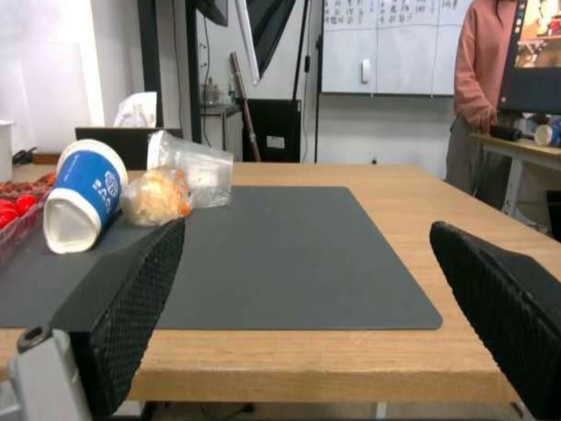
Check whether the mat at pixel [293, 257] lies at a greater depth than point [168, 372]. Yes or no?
Yes
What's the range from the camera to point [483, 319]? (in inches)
About 3.7 inches from the camera.
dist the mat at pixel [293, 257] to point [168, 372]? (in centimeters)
Close to 17.1 centimeters.
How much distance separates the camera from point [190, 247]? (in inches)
The depth is 14.3 inches.
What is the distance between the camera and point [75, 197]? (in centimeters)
33.8 centimeters from the camera.
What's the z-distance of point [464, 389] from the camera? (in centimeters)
The depth is 20.1 centimeters.
